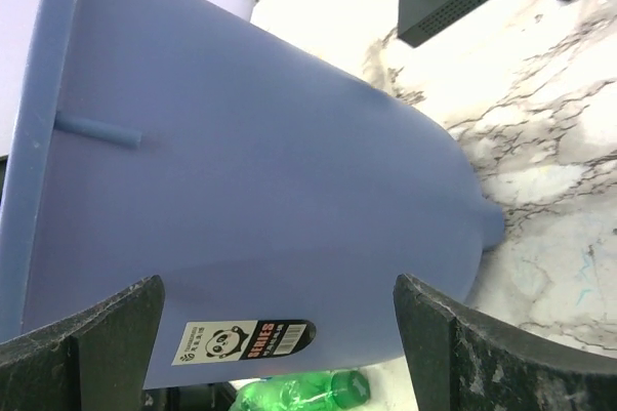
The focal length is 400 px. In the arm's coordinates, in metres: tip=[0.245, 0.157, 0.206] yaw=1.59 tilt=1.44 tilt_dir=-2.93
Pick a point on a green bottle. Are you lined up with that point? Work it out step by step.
Green bottle: at (290, 406)
Where the gripper would land if lowered vertically: (548, 337)
Error right in the image ≈ -0.219 m
Error up in the image ≈ -0.027 m
Image right, in the arm's axes = (cos(yaw), sin(yaw)) = (cos(1.59), sin(1.59)) = (-0.019, 1.000)
Image up, in the arm's axes = (-sin(yaw), cos(yaw)) = (-1.000, -0.019)
Move = error right × image right + error up × image up = -0.219 × (-0.019, 1.000) + (-0.027) × (-1.000, -0.019) = (0.031, -0.218) m
Target = tip + move = (0.245, 0.157) + (0.031, -0.218) = (0.276, -0.061) m
Length of the move = √(0.031² + (-0.218)²) = 0.220 m
Lined up (within 0.02 m)? 0.220 ≥ 0.02, so no
